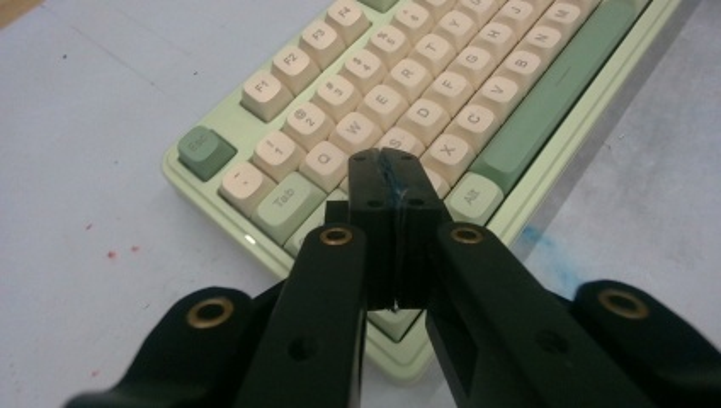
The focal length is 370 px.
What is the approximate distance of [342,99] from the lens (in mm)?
161

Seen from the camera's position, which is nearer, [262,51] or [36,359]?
[36,359]

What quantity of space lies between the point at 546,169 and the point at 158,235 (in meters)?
0.181

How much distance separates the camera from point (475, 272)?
2.65 inches

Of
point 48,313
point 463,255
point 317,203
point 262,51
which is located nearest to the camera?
point 463,255

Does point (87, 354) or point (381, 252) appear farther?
point (87, 354)

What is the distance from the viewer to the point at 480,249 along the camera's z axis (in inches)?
2.92

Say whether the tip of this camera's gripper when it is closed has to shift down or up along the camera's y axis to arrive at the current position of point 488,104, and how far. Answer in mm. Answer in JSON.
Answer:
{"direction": "up", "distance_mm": 38}

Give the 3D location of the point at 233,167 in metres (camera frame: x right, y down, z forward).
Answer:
(-0.052, -0.015, 0.150)

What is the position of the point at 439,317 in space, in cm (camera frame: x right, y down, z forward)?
(1.8, 2.5, 8.2)

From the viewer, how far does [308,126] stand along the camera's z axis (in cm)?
15.7

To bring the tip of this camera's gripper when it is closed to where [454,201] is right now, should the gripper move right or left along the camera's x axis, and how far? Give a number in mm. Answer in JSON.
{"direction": "right", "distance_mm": 31}

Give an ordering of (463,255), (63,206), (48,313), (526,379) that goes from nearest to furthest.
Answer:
(526,379), (463,255), (48,313), (63,206)

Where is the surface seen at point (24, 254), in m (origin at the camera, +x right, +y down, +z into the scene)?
(-0.171, 0.025, 0.186)

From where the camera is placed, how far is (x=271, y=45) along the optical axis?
23.3 centimetres

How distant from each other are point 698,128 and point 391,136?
0.145 meters

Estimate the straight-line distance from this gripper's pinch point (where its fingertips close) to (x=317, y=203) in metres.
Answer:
0.046

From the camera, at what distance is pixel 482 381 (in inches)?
2.37

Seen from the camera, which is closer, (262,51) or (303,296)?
(303,296)

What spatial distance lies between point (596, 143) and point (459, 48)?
0.259ft

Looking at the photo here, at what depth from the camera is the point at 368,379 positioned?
14.2cm

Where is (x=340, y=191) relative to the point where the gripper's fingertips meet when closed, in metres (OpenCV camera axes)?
(-0.013, -0.001, 0.041)

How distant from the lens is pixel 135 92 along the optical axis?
22.9 cm

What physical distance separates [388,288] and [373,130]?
3.35 inches

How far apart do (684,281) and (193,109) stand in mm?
252

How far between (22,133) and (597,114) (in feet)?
1.041

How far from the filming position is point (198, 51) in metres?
0.239
